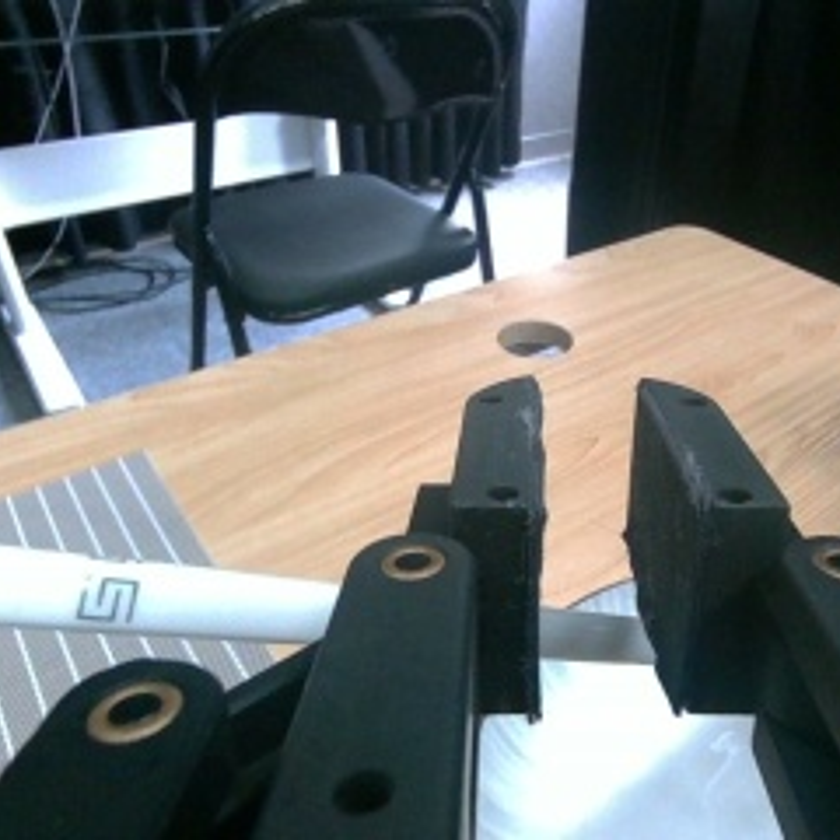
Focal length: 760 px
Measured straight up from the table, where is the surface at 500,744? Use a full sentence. The surface at 500,744 is 2.9 centimeters above the table.
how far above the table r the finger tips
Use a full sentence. The fingertips are 17.2 centimeters off the table.
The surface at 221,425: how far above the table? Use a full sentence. Measured up from the table, the surface at 221,425 is at 0.0 centimeters.
